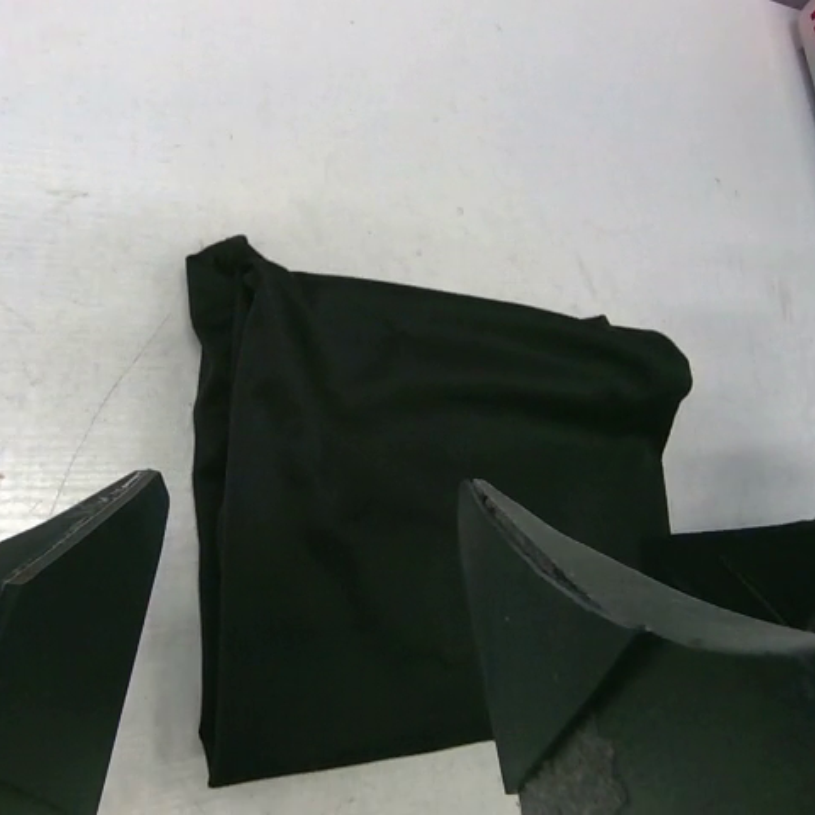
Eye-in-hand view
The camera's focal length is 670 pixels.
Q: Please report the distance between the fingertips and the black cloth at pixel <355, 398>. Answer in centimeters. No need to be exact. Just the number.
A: 16
